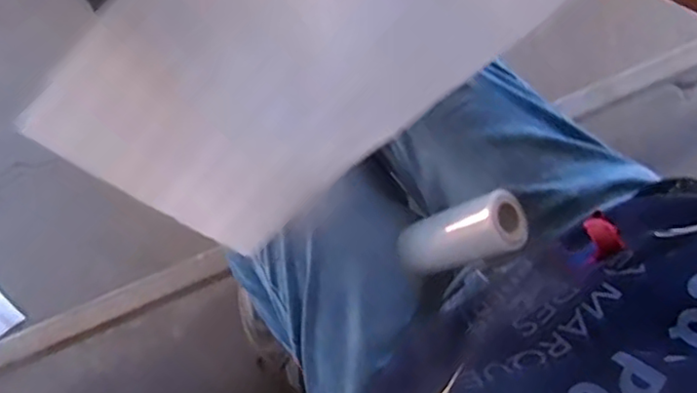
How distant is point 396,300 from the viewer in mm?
522

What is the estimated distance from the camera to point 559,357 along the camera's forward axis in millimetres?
271

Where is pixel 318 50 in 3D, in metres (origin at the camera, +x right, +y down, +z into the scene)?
(-0.017, -0.083, 0.365)

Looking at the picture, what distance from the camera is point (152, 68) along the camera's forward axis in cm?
35.7

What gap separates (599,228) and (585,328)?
109 mm

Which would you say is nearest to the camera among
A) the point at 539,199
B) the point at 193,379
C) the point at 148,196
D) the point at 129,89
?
the point at 129,89

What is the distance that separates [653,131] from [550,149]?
542 millimetres

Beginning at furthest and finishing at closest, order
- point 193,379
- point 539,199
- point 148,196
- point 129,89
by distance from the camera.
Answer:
1. point 193,379
2. point 539,199
3. point 148,196
4. point 129,89

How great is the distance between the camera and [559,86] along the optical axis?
1.038 metres

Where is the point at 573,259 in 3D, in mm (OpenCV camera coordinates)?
(140, 39, 392)

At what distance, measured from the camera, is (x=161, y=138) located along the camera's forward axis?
1.241ft

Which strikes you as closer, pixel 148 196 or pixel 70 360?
pixel 148 196

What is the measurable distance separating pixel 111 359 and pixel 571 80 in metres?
0.813

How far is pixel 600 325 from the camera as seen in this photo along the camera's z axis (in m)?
0.269

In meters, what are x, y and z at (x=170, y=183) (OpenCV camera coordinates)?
(-0.108, -0.008, 0.395)

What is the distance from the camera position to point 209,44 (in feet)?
1.163

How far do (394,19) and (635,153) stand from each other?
72.6 centimetres

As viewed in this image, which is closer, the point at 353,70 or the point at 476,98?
the point at 353,70

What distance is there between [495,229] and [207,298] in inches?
21.83

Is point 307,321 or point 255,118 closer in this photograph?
point 255,118

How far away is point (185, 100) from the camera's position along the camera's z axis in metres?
0.370

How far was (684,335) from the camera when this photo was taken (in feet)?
0.779

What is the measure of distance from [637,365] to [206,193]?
0.271 meters
